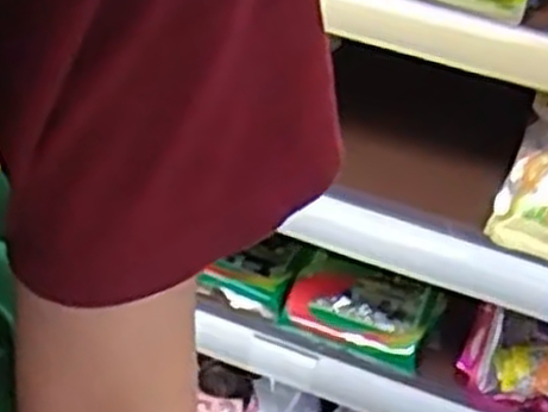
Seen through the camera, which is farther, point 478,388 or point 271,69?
point 478,388

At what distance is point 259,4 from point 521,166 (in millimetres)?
515

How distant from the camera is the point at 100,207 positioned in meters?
0.309

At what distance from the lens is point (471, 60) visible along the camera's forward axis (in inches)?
28.45

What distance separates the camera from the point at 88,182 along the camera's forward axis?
0.990 feet

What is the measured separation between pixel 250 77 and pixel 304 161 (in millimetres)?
58

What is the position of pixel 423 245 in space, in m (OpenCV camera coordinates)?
(0.121, 0.032, 0.770)

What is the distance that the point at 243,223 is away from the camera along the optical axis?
34.9 cm

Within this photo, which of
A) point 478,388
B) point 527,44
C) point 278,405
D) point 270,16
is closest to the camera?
point 270,16

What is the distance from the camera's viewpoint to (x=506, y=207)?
770mm

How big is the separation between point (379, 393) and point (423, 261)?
17.9cm

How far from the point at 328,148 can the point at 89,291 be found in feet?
0.355

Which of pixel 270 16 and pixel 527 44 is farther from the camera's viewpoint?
pixel 527 44

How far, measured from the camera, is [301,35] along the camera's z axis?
332 mm

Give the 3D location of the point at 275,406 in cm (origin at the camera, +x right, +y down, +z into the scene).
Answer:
(0.2, 22.2, 107.7)

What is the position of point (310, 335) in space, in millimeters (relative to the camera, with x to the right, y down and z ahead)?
(36, 124, 929)

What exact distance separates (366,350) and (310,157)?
57.1cm

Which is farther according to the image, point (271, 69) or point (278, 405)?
point (278, 405)

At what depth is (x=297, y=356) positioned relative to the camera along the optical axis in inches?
36.62

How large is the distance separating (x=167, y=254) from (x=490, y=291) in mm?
478

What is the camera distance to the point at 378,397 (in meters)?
0.897

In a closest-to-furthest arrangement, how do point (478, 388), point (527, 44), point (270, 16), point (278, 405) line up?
point (270, 16)
point (527, 44)
point (478, 388)
point (278, 405)

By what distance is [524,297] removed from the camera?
0.744 meters
